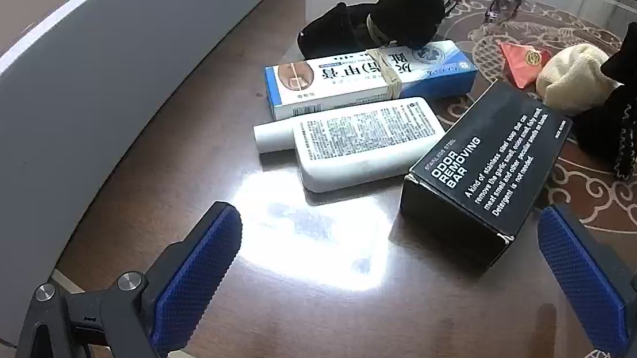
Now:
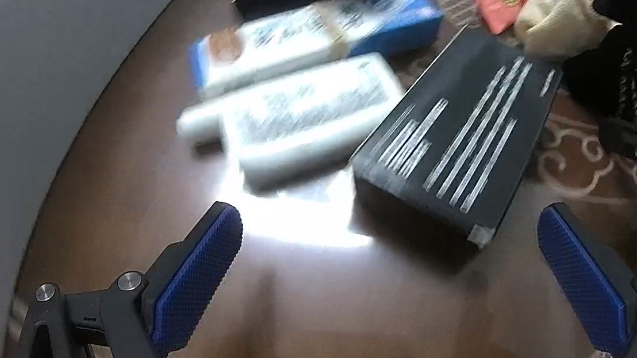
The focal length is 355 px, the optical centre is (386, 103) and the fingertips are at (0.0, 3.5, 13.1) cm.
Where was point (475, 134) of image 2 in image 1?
[502, 164]
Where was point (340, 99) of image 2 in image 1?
[392, 130]
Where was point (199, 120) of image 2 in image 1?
[271, 136]
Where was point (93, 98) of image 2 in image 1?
[159, 105]
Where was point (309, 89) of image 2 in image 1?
[366, 120]
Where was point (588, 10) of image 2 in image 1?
[598, 72]
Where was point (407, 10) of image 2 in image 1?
[449, 62]
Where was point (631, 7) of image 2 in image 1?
[633, 70]
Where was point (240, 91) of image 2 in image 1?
[307, 115]
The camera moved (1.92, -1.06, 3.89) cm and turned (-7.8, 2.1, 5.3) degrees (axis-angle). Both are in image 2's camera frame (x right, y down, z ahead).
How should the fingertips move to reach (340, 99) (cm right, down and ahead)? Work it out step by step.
In image 1: (392, 130)
Lens distortion: small
Without the rotation = (392, 130) rotated by (7.8, -2.1, -5.3) degrees = (379, 82)
Disparity in x = 379 - 340 = 39 px
Pixels from centre = 379 - 386 = -7 px
Depth = (focal length · move right - pixels from centre · move ahead) / disparity = (355 · 1.92 - (-7) · 3.89) / 39 = (681.6 - (-27.23)) / 39 = 708.83 / 39 = 18.2 cm
Right of the camera = (x - centre x) · depth / focal length = (340 - 386) · 18.2 / 355 = -2.4 cm
Down from the camera = (y - centre y) · depth / focal length = (99 - 103) · 18.2 / 355 = -0.2 cm
Offset = (right, down, depth) - fingertips = (-2.4, -0.2, 18.2) - (0.0, 3.5, 13.1) = (-2.4, -3.7, 5.1) cm
If I closed now, would that point be between the fingertips? no
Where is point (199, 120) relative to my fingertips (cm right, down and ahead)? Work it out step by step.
In image 1: (271, 136)
Lens distortion: too large to triangulate
Depth by eye ≈ 16.4 cm
Right of the camera ≈ -9.6 cm
Down from the camera ≈ 0.9 cm
Offset = (right, down, depth) - fingertips = (-9.6, 0.9, 16.4) - (0.0, 3.5, 13.1) = (-9.6, -2.6, 3.3) cm
If I closed now, would that point be between the fingertips? no
